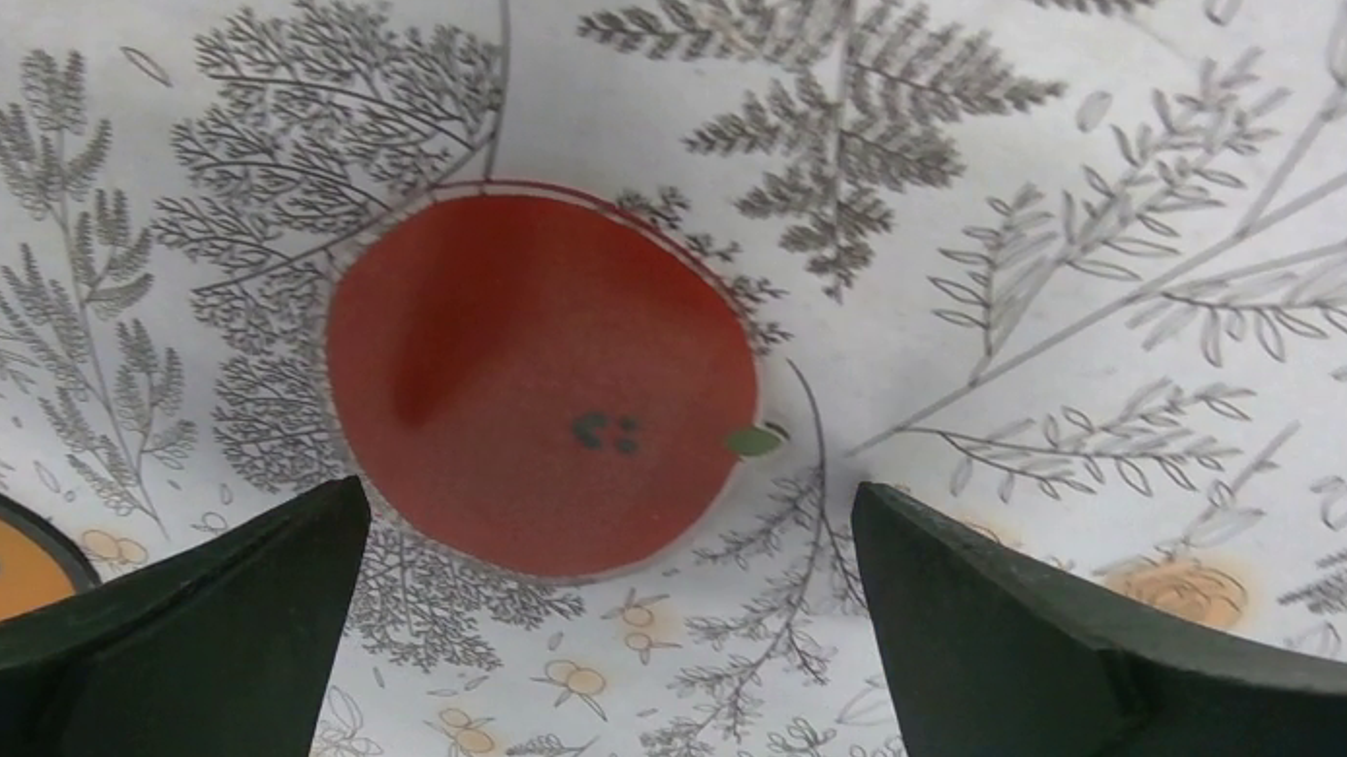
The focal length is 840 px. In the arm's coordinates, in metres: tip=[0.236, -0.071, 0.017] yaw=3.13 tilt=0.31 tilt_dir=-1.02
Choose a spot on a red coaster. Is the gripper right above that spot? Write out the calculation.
Red coaster: at (544, 379)
Where the gripper would land: (615, 469)
Offset right in the picture ≈ -0.012 m
Offset up in the picture ≈ 0.020 m
Picture right, in the arm's axes = (cos(yaw), sin(yaw)) = (cos(3.13), sin(3.13)) = (-1.000, 0.012)
Picture up, in the arm's axes = (-sin(yaw), cos(yaw)) = (-0.012, -1.000)
Move = offset right × picture right + offset up × picture up = -0.012 × (-1.000, 0.012) + 0.020 × (-0.012, -1.000) = (0.012, -0.020) m
Target = tip + move = (0.236, -0.071) + (0.012, -0.020) = (0.248, -0.091) m
Distance to move = √(0.012² + (-0.020)²) = 0.023 m
Lined up (within 0.02 m)? 0.023 ≥ 0.02, so no
